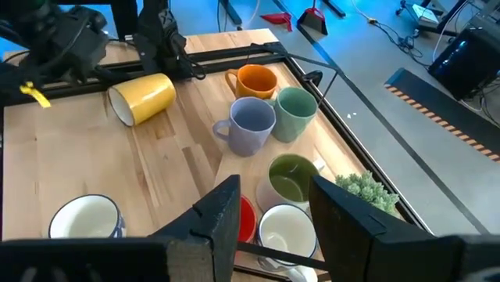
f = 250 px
### How far should the end effector advance along its axis to be level with the red mug at <247, 211>? [cm] Just the number.
20.9

### How far should the end effector advance along its axis to be level with the white mug at <87, 218>? [cm] Just the number.
21.1

### From the wrist cam's point of view, where is the white mug at <87, 218> relative to the gripper's aim, horizontally and vertically? [cm] Just the number. Positive means left and up.
+25.9, -18.3

